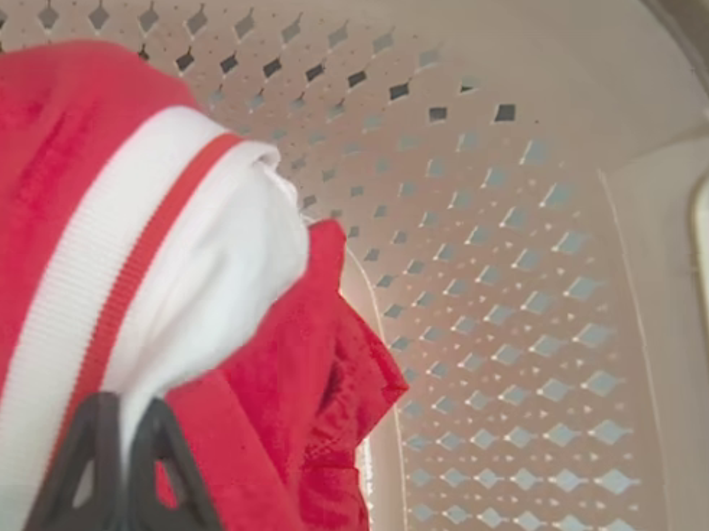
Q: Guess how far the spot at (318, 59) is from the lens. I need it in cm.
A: About 19.9 cm from the camera.
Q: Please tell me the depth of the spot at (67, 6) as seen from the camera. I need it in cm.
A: 16.5 cm or so.
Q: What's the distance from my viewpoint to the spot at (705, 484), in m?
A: The camera is 0.144 m from the spot at (705, 484).
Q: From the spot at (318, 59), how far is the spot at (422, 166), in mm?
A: 40 mm
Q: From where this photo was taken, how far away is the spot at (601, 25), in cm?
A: It's roughly 15.7 cm from the lens.
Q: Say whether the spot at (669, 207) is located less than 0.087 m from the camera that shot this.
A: no
